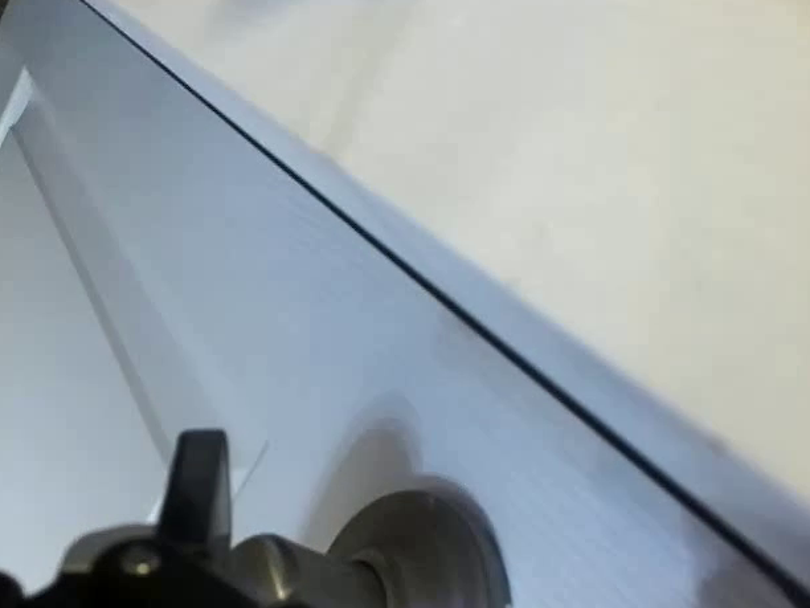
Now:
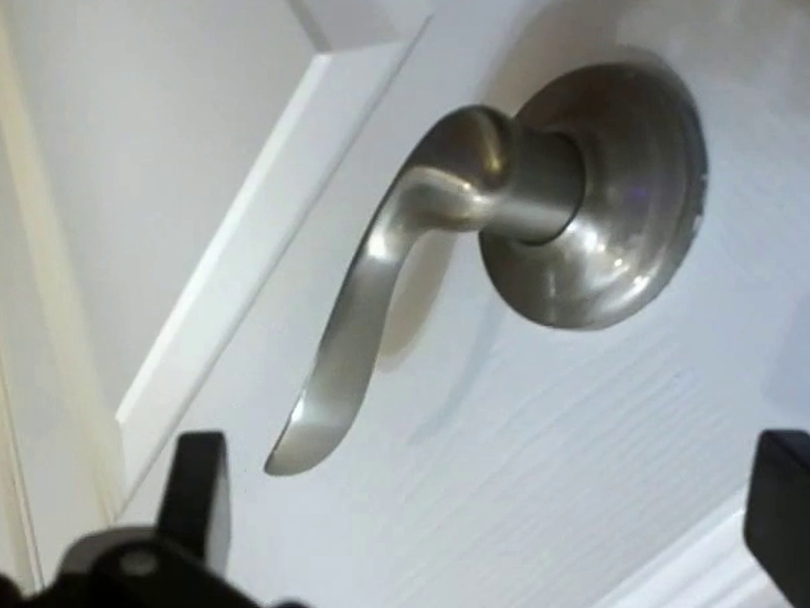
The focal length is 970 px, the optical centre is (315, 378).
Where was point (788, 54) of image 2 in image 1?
[567, 482]
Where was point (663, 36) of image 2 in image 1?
[460, 463]
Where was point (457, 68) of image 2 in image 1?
[289, 495]
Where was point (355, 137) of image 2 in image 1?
hidden
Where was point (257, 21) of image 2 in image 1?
[122, 450]
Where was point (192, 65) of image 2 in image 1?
[64, 491]
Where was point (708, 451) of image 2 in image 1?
out of view
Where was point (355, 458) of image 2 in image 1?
out of view
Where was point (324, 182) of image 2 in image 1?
out of view
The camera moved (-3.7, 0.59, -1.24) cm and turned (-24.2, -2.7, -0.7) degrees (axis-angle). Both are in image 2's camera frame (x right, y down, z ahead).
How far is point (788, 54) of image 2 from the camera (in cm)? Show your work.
In image 1: (567, 482)
Lens distortion: small
With the camera's turn undone = (567, 482) rotated by (24.2, 2.7, 0.7) degrees = (631, 63)
Parallax in x = 631 − 788 = -157 px
Pixels from centre = 631 − 315 = 316 px
Depth = (focal length × move right − pixels from centre × move ahead) ÷ parallax = (970 × (-3.7) − 316 × (-1.24)) ÷ (-157) = (-3589 − (-391.84)) ÷ (-157) = -3197.16 ÷ (-157) = 20.4 cm
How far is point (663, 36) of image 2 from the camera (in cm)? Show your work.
In image 1: (460, 463)
Lens distortion: small
With the camera's turn undone = (460, 463) rotated by (24.2, 2.7, 0.7) degrees = (519, 41)
Parallax in x = 519 − 663 = -144 px
Pixels from centre = 519 − 315 = 204 px
Depth = (focal length × move right − pixels from centre × move ahead) ÷ parallax = (970 × (-3.7) − 204 × (-1.24)) ÷ (-144) = (-3589 − (-252.96)) ÷ (-144) = -3336.04 ÷ (-144) = 23.2 cm
